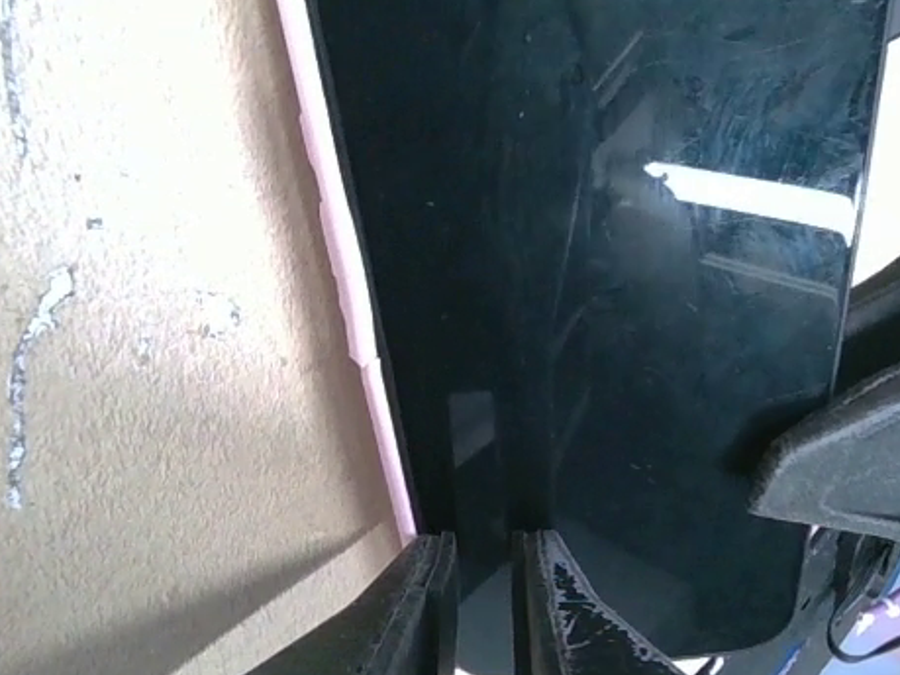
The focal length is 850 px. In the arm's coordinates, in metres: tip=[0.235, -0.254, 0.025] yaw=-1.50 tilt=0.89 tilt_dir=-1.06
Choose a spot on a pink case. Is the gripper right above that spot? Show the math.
Pink case: pixel (371, 379)
Going straight down, the gripper lands at: (481, 545)
Error right in the image ~ -0.007 m
Error up in the image ~ 0.030 m
Image right, in the arm's axes = (cos(yaw), sin(yaw)) = (cos(-1.50), sin(-1.50)) = (0.071, -0.997)
Image up, in the arm's axes = (-sin(yaw), cos(yaw)) = (0.997, 0.071)
Move = error right * image right + error up * image up = -0.007 * (0.071, -0.997) + 0.030 * (0.997, 0.071) = (0.029, 0.009) m
New position = tip + move = (0.235, -0.254) + (0.029, 0.009) = (0.264, -0.245) m
Distance to move = sqrt(0.029**2 + 0.009**2) = 0.030 m
Lined up (within 0.02 m)? 0.030 >= 0.02, so no
